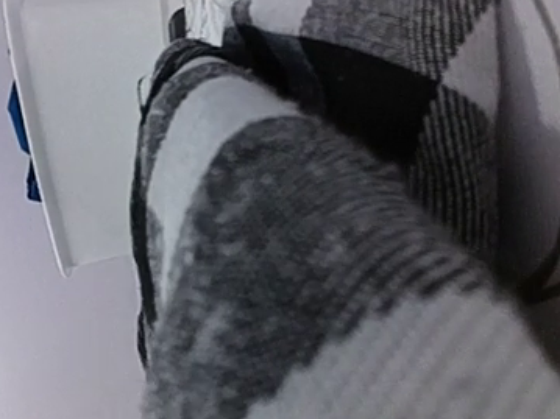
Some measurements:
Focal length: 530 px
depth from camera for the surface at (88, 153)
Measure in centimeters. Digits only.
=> 51.0
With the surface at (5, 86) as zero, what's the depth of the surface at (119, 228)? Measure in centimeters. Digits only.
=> -19.2
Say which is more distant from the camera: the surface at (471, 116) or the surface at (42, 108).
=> surface at (42, 108)
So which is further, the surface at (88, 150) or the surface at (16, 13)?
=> surface at (88, 150)
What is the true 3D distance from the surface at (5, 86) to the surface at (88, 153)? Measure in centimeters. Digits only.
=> 37.4
